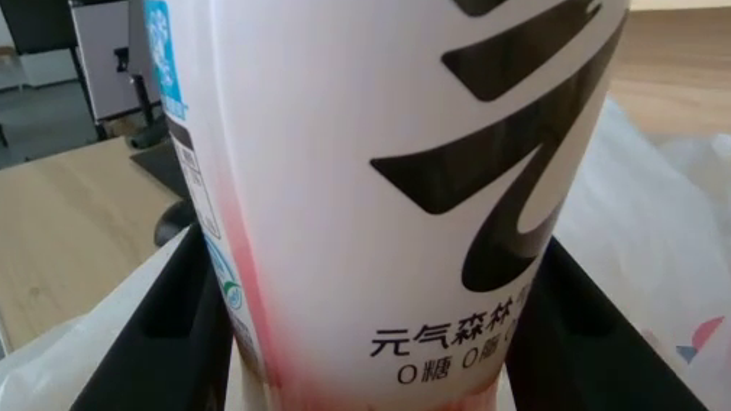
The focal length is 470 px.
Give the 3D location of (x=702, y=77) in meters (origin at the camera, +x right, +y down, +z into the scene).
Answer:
(0.247, -0.094, 0.371)

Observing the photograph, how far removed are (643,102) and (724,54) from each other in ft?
0.20

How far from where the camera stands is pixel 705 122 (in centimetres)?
38.2

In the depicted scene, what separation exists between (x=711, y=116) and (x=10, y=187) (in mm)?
815

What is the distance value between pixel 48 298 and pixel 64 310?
1.13 inches

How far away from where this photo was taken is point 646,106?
1.338ft

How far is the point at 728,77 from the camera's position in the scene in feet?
1.18

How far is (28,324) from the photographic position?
1.111 ft

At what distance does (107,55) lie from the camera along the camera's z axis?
0.99m

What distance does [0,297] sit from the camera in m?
0.38

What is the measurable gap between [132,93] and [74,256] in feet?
2.41

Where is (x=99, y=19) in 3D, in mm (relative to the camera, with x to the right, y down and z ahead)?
(-553, -387, 949)

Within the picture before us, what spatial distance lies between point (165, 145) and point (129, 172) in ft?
0.29

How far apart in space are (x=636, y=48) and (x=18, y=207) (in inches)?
27.17

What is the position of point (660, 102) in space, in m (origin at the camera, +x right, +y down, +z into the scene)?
(0.234, -0.082, 0.399)

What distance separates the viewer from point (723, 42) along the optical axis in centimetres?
35.6

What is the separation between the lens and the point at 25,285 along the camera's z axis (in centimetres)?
39.2

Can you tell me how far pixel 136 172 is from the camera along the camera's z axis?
64.6 centimetres
